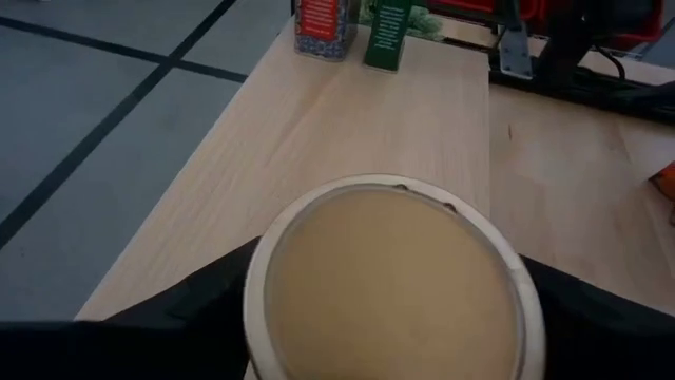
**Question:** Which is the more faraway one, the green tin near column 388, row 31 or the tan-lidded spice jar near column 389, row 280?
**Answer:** the green tin

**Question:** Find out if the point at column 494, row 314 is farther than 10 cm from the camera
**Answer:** no

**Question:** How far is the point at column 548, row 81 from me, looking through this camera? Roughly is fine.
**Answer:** 53 cm

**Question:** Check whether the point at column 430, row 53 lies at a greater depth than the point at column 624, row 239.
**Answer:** no

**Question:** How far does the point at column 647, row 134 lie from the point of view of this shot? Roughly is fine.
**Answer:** 51 cm

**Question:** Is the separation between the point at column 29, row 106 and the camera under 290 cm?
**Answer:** yes

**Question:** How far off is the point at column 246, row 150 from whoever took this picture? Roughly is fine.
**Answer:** 23 cm

